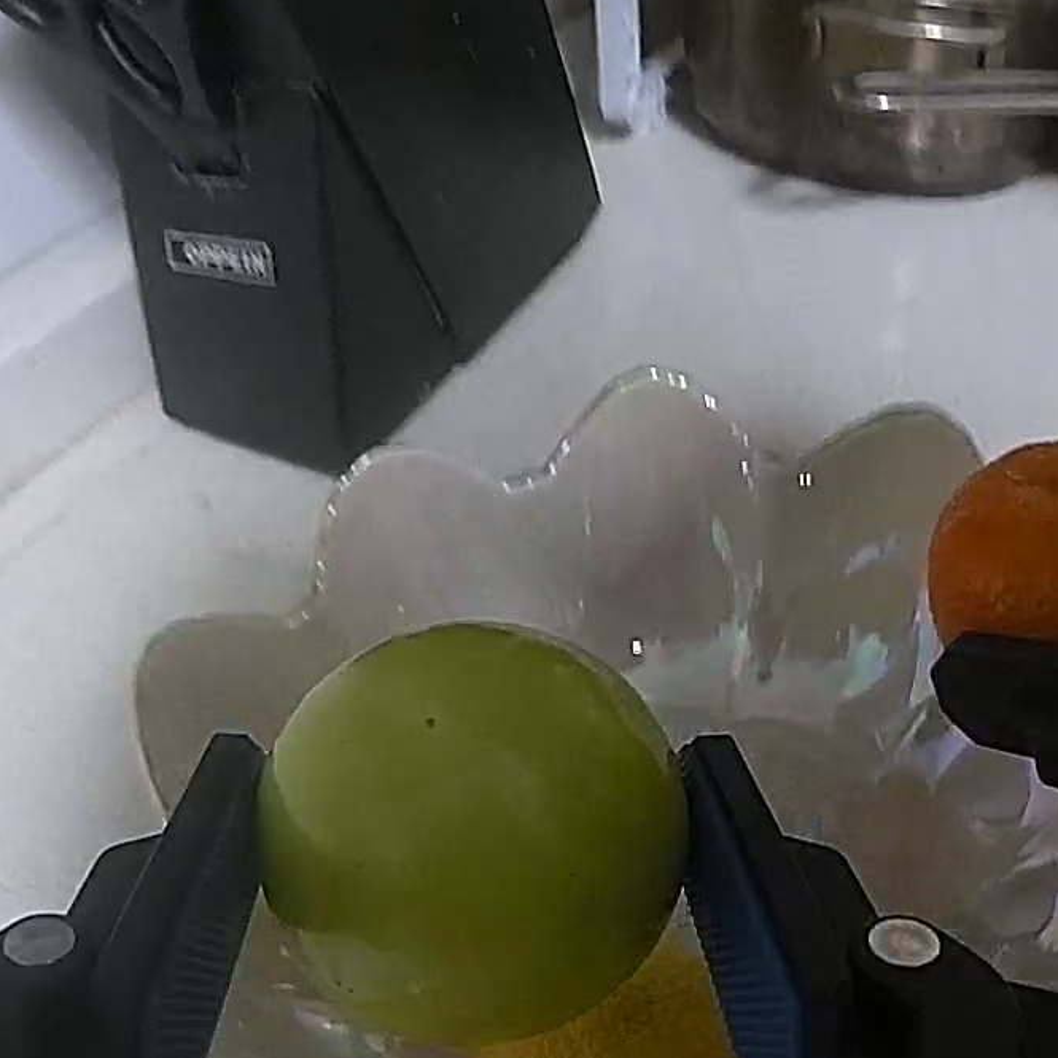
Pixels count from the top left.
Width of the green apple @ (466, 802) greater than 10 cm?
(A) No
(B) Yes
(A)
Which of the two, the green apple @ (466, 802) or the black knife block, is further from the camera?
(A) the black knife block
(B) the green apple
(A)
